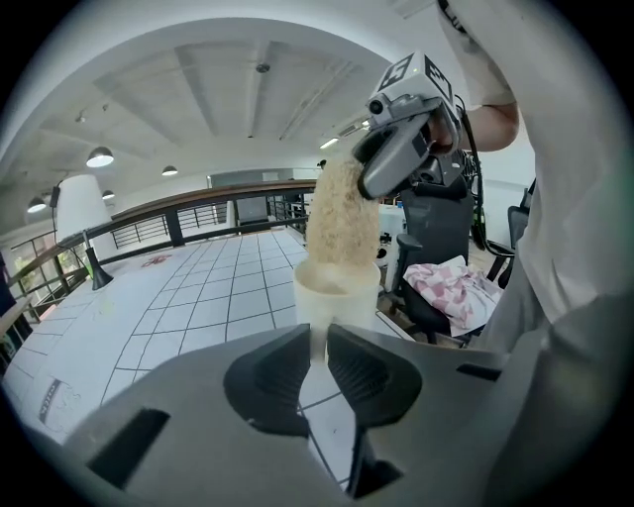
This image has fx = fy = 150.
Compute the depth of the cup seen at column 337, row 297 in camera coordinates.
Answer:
It's about 10.8 cm away.
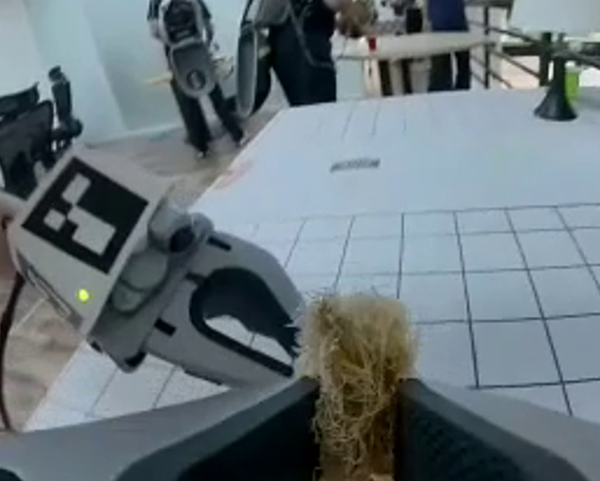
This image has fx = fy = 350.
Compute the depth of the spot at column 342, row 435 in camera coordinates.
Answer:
It's about 10.7 cm away.
